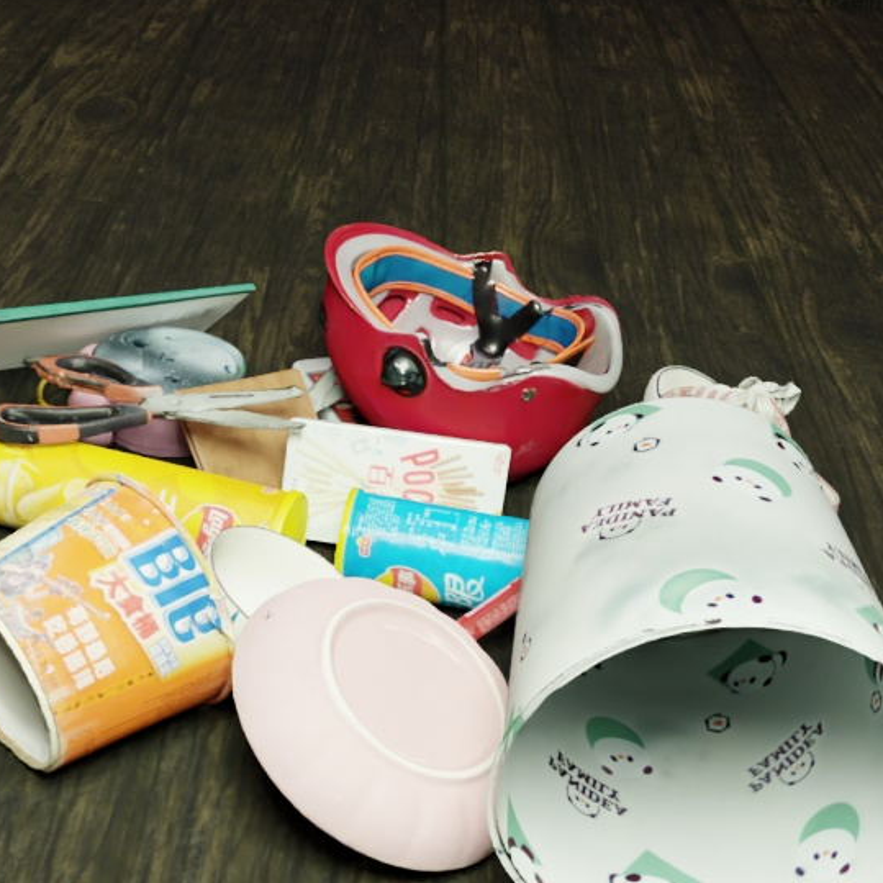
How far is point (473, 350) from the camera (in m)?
1.084
